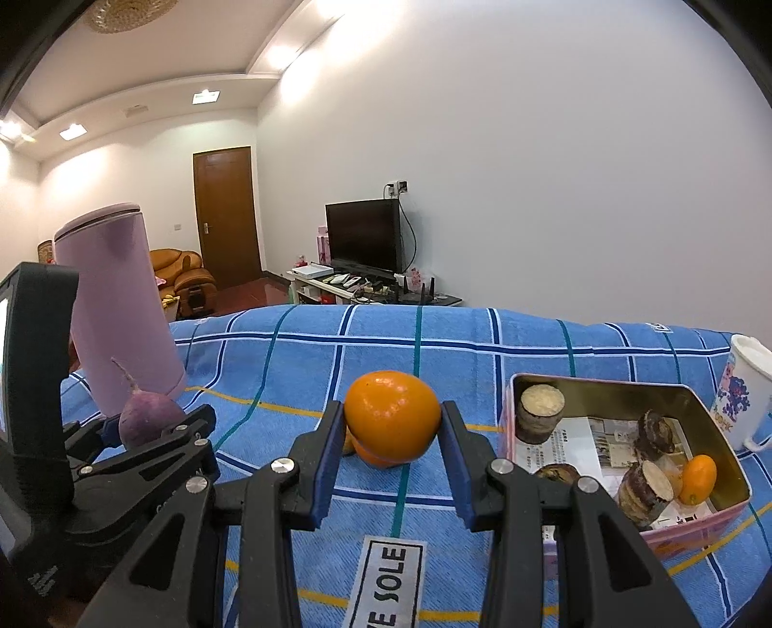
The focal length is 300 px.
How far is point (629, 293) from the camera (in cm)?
89.4
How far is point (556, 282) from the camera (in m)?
1.152
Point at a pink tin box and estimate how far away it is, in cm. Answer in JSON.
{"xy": [599, 400], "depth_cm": 21.2}
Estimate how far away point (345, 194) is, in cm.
214.8
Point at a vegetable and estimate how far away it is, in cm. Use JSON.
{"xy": [540, 406], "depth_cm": 20.4}
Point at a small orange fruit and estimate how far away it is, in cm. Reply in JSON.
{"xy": [392, 410], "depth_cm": 10.2}
